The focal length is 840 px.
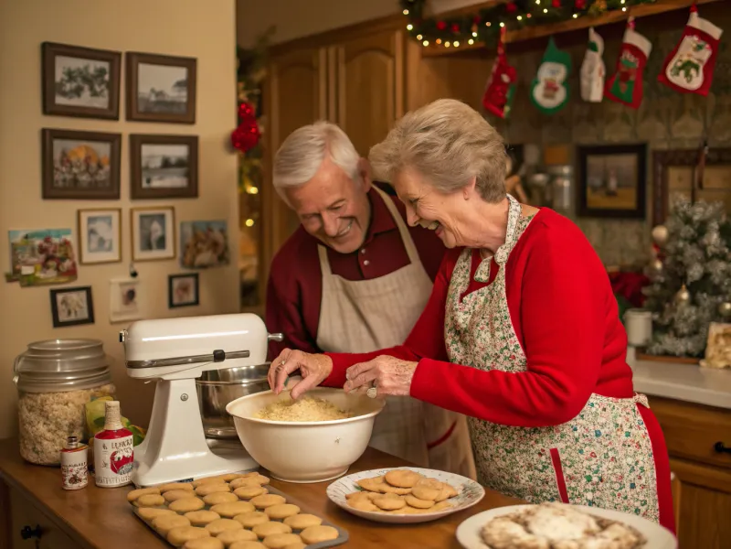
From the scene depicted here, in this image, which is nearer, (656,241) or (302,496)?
(302,496)

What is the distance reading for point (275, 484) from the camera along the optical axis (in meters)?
1.69

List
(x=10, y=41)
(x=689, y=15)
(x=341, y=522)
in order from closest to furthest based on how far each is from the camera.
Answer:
(x=341, y=522) → (x=10, y=41) → (x=689, y=15)

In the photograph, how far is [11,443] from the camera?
6.85 feet

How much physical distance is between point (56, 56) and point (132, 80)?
0.73 feet

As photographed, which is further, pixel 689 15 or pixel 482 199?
pixel 689 15

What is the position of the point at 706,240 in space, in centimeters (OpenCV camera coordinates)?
(111, -11, 273)

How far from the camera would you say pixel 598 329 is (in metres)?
1.53

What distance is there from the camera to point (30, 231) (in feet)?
7.26

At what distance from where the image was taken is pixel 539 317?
1.53 m

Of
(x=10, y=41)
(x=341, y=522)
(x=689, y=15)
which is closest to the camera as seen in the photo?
(x=341, y=522)

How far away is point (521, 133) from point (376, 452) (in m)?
2.28

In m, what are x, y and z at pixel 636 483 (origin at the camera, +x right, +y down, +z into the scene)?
(0.54, 0.41, 1.66)

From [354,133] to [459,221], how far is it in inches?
96.9

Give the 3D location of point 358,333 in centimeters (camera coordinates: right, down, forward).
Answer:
(-2, 16, 224)

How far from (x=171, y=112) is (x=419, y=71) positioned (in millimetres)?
1539

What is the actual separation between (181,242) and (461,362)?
1.13 metres

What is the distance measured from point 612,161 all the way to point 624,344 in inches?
74.7

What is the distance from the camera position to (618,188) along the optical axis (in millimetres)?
3404

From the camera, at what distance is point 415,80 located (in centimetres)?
371

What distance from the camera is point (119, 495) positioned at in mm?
1670

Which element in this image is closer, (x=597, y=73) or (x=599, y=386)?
(x=599, y=386)

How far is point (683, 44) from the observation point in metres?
2.73
